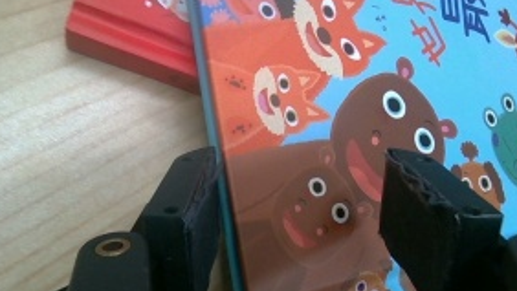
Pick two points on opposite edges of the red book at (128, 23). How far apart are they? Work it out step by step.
Actual span ~ 3.1 cm
Edge pixels: (66, 23), (187, 23)
Span in the image = 187 - 66 = 121 px
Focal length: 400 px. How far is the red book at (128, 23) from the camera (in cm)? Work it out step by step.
Depth = focal length * actual span / span in the image = 400 * 3.1 / 121 = 10.2 cm
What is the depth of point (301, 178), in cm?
9.9
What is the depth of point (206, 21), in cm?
10.3
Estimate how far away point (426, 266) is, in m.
0.08
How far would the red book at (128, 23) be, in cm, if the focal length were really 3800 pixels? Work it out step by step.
Depth = focal length * actual span / span in the image = 3800 * 3.1 / 121 = 97.4 cm
